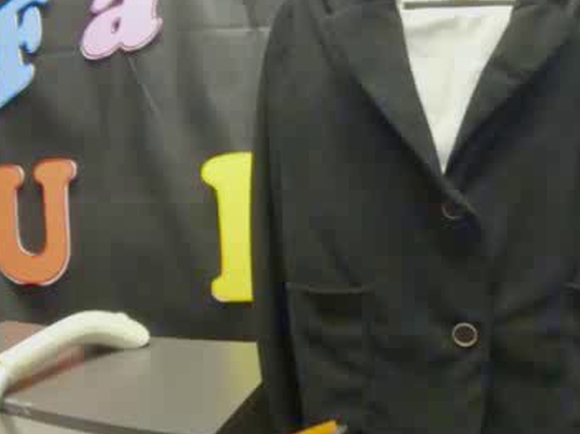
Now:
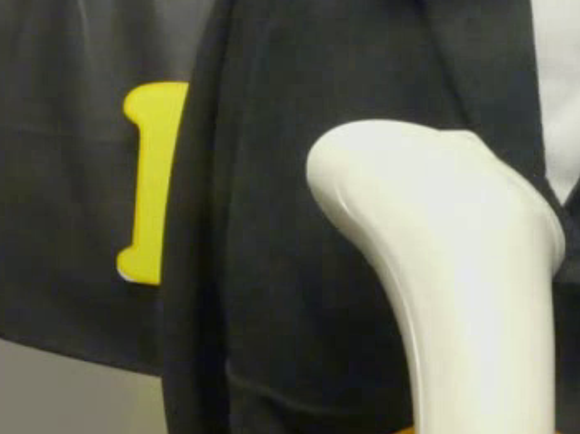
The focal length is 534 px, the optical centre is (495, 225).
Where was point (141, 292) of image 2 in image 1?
[234, 308]
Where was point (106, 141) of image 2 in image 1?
[192, 203]
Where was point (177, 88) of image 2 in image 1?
[242, 157]
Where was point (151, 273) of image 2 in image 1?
[243, 293]
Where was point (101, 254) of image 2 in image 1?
[200, 286]
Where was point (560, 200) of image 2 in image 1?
[440, 171]
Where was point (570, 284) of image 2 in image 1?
[446, 209]
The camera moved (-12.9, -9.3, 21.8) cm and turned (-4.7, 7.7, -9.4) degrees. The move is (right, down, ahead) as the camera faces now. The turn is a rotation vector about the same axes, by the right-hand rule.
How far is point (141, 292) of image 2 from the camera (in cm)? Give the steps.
In image 1: (234, 308)
Lens distortion: too large to triangulate
Depth ≈ 63.3 cm
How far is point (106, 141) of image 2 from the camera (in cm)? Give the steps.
In image 1: (192, 203)
Lens distortion: too large to triangulate
Depth ≈ 58.2 cm
